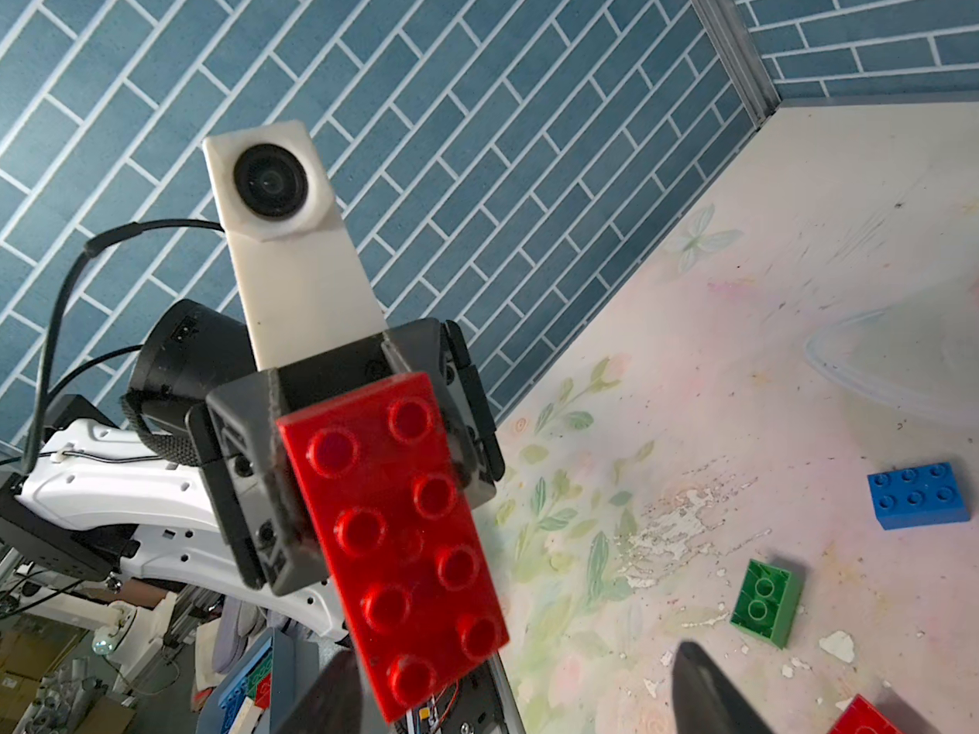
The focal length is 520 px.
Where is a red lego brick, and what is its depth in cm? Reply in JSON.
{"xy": [368, 442], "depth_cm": 10.4}
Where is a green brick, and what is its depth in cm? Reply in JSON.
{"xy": [771, 588], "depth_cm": 39.4}
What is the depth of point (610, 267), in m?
0.81
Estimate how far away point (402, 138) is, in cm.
66.5
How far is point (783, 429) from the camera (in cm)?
46.8
